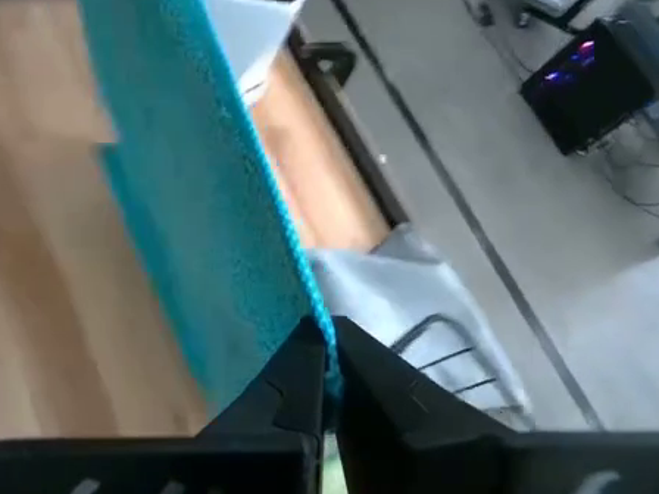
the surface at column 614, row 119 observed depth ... 2548 millimeters
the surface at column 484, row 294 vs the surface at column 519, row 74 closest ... The surface at column 484, row 294
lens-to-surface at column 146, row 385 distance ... 331 millimeters
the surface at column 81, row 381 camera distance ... 310 millimeters
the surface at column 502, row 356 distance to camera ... 494 millimeters
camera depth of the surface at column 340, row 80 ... 598 millimeters
